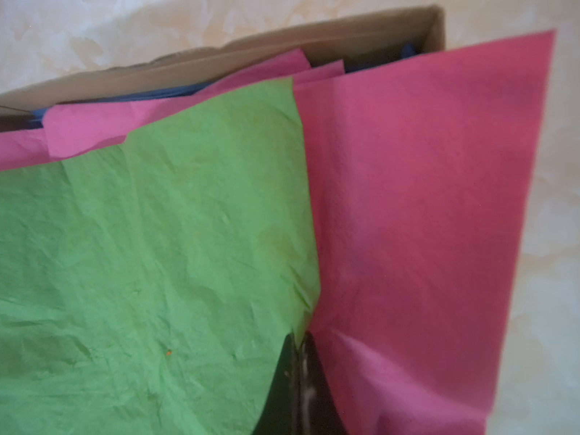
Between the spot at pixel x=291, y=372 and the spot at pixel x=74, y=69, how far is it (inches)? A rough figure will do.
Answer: 9
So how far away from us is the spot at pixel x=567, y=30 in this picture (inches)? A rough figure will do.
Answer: 4
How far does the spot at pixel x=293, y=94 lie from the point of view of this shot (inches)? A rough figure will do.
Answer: 3
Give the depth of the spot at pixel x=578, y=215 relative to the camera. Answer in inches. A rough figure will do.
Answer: 4
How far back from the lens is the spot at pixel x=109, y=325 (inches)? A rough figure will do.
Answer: 5
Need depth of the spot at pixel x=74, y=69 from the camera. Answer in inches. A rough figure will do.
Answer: 7
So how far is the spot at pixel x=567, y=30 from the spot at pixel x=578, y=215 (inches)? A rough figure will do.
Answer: 3
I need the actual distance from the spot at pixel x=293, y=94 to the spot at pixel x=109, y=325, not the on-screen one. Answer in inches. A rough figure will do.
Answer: 5
